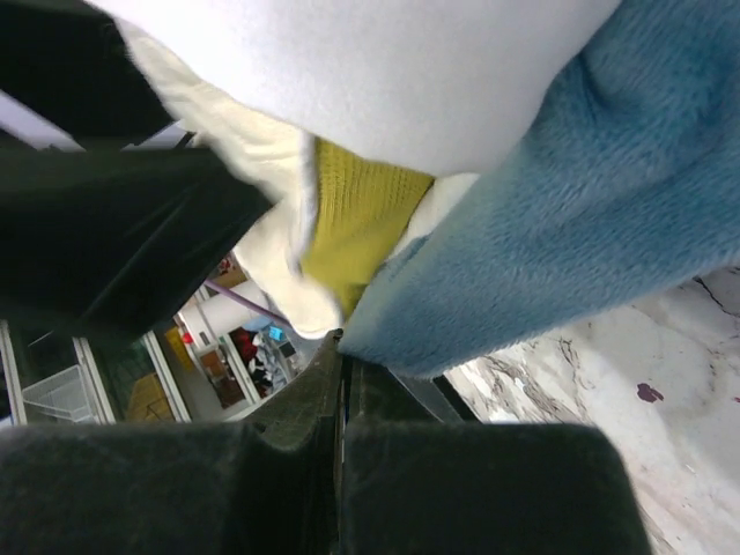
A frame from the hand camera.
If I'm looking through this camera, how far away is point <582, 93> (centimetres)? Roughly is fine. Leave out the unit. 9
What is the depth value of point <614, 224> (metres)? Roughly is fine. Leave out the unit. 0.09
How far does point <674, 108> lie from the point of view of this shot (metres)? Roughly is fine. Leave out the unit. 0.08
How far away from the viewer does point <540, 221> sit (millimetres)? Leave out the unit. 91
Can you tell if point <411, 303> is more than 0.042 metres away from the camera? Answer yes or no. Yes
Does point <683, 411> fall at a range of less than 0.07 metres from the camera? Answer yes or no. No
